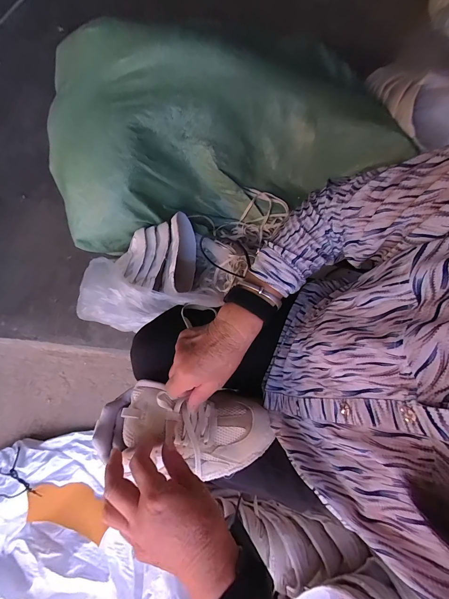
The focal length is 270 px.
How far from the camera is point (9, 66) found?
1218 mm

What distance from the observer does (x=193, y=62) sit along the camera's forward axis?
708mm

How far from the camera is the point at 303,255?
12.84 inches

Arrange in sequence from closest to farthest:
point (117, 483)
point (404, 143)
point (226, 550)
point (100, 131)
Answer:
point (226, 550), point (117, 483), point (100, 131), point (404, 143)

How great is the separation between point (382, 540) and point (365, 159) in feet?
2.903

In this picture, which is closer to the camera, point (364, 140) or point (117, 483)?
point (117, 483)

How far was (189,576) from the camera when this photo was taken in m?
0.236

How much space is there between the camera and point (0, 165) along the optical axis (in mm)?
1048

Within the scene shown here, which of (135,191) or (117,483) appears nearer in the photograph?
(117,483)

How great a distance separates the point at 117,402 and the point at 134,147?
24.51 inches

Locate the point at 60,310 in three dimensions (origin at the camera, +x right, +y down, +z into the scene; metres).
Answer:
(-0.527, 0.035, 0.866)

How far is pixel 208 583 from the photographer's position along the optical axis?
22.7 centimetres

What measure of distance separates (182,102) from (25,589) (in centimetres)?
128.8

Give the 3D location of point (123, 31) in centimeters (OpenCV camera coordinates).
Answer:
(-24.5, -64.9, 65.5)

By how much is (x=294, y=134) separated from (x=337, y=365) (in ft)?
2.494

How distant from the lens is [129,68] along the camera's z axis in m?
0.697

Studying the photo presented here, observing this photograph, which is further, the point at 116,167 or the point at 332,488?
the point at 116,167

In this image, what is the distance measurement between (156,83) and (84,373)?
820 mm

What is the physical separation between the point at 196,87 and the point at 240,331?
67.3cm

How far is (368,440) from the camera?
0.800 ft

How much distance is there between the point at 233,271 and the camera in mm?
772

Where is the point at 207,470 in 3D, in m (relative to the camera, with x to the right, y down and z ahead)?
(-0.023, 0.234, 0.370)

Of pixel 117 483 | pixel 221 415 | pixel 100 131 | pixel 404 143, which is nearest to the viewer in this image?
pixel 117 483
